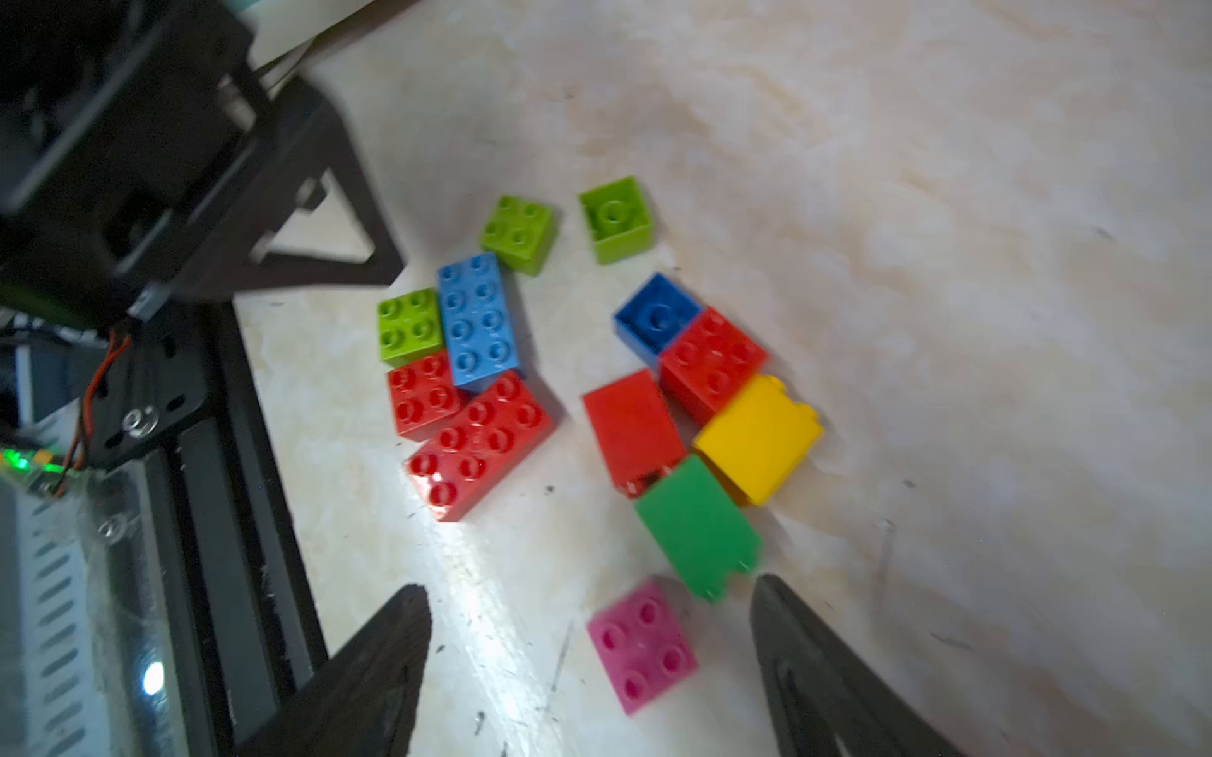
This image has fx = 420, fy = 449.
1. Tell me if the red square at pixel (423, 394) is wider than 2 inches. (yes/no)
No
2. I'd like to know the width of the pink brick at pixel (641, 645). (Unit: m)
0.032 metres
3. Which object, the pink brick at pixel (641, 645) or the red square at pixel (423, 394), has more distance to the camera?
The red square
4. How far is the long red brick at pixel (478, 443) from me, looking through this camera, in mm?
193 millimetres
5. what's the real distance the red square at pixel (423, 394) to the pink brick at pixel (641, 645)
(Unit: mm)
138 millimetres
